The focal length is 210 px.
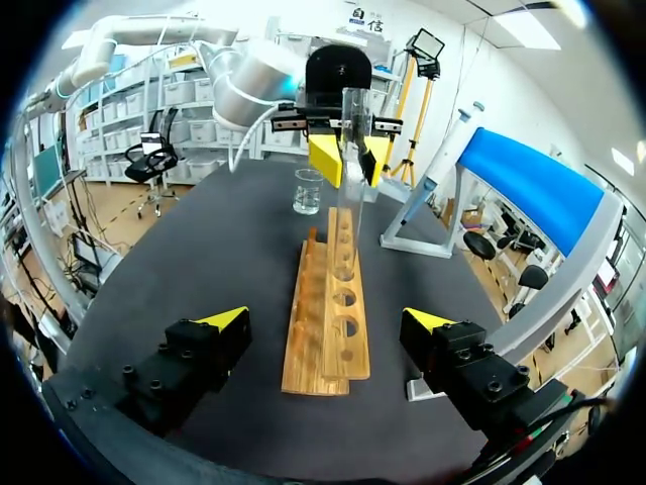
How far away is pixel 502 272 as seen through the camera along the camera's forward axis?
1693 millimetres

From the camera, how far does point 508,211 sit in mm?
2161

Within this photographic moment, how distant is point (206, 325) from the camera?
0.075m

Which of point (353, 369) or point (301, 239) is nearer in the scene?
point (353, 369)

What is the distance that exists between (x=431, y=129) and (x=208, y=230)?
2.487 m

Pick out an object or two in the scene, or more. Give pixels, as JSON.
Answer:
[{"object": "clear glass beaker", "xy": [309, 191]}]

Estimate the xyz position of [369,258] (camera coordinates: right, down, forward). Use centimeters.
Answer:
(7.6, 3.9, 37.1)

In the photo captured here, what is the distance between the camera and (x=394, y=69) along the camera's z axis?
1.644 meters

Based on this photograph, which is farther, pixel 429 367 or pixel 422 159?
pixel 422 159

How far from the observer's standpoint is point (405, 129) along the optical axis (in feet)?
6.656

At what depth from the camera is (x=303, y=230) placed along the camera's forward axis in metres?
0.406

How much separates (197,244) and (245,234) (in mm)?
92

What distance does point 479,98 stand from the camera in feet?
5.586

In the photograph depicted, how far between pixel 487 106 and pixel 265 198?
2954 mm

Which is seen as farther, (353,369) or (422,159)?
(422,159)

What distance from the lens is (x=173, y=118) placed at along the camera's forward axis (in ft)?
3.997

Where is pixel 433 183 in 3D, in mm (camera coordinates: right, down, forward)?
(156, -77, 278)

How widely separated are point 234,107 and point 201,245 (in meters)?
0.242
